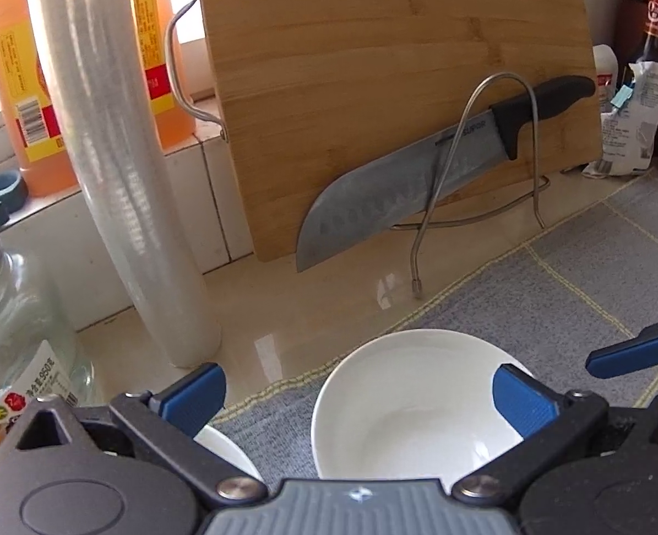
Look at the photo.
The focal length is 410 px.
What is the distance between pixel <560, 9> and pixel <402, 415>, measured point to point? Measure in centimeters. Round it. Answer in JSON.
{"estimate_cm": 36}

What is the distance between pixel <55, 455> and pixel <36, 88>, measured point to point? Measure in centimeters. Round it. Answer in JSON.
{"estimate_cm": 24}

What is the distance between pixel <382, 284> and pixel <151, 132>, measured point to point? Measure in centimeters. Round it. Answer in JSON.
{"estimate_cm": 19}

